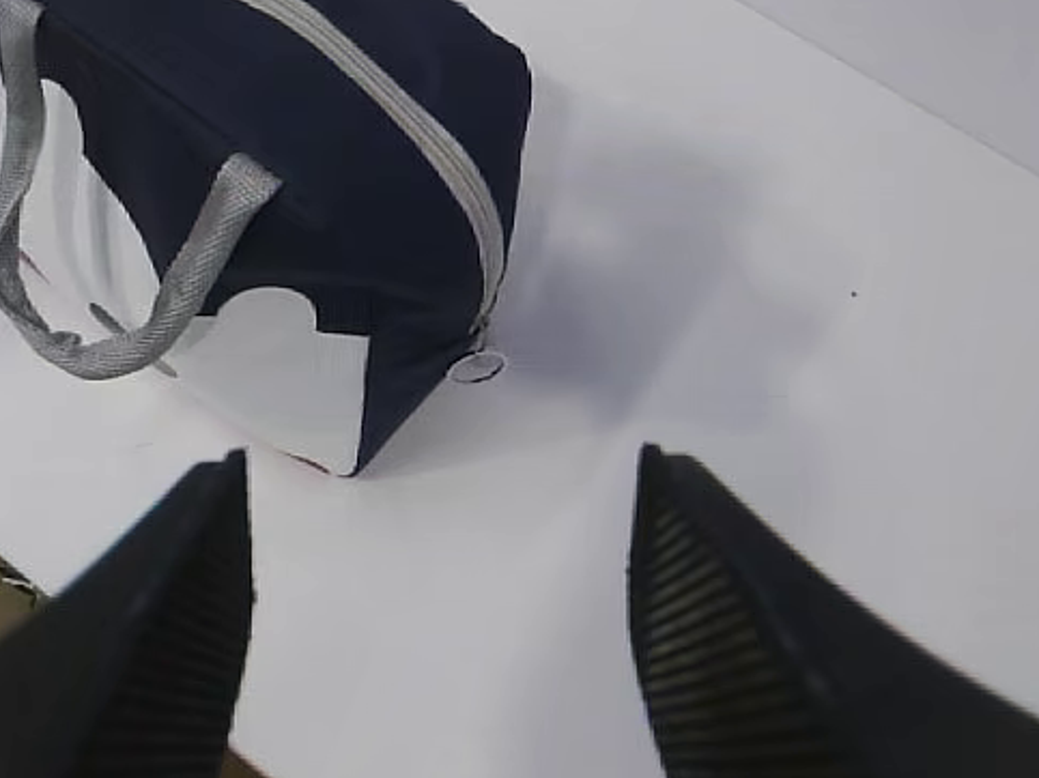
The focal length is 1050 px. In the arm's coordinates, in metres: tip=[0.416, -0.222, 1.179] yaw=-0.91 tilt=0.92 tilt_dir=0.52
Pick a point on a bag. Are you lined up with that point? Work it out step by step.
Bag: at (261, 134)
Spot straight below the gripper: (256, 768)
Gap right in the image ≈ -0.022 m
Gap up in the image ≈ 0.178 m
Image right, in the arm's axes = (cos(yaw), sin(yaw)) = (cos(-0.91), sin(-0.91)) = (0.614, -0.790)
Image up, in the arm's axes = (-sin(yaw), cos(yaw)) = (0.790, 0.614)
Move = gap right × image right + gap up × image up = -0.022 × (0.614, -0.790) + 0.178 × (0.790, 0.614) = (0.127, 0.127) m
Goal = tip + move = (0.416, -0.222) + (0.127, 0.127) = (0.543, -0.095) m
Length of the move = √(0.127² + 0.127²) = 0.180 m
Lined up (within 0.02 m)? 0.180 ≥ 0.02, so no
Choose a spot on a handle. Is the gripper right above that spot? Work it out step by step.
Handle: at (242, 188)
Spot straight below the gripper: (256, 768)
Gap right in the image ≈ -0.027 m
Gap up in the image ≈ 0.162 m
Image right, in the arm's axes = (cos(yaw), sin(yaw)) = (cos(-0.91), sin(-0.91)) = (0.614, -0.790)
Image up, in the arm's axes = (-sin(yaw), cos(yaw)) = (0.790, 0.614)
Move = gap right × image right + gap up × image up = -0.027 × (0.614, -0.790) + 0.162 × (0.790, 0.614) = (0.111, 0.121) m
Goal = tip + move = (0.416, -0.222) + (0.111, 0.121) = (0.527, -0.101) m
Length of the move = √(0.111² + 0.121²) = 0.164 m
Lined up (within 0.02 m)? 0.164 ≥ 0.02, so no
